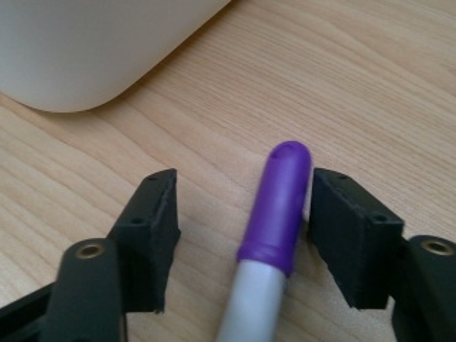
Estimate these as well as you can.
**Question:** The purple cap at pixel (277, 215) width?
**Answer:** I'd put it at 13 mm.

